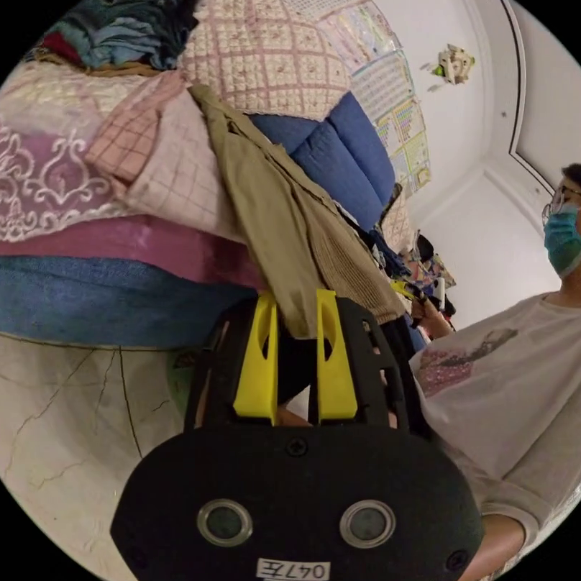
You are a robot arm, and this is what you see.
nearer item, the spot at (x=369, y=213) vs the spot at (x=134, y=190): The spot at (x=134, y=190).
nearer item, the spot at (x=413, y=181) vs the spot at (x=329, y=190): The spot at (x=329, y=190).
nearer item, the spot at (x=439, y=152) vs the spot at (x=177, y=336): The spot at (x=177, y=336).
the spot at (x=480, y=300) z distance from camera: 11.1 ft.
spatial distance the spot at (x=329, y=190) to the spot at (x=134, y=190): 5.9 ft.
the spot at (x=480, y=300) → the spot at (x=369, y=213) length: 12.3 ft.
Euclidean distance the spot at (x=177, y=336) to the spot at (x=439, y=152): 15.8 ft.
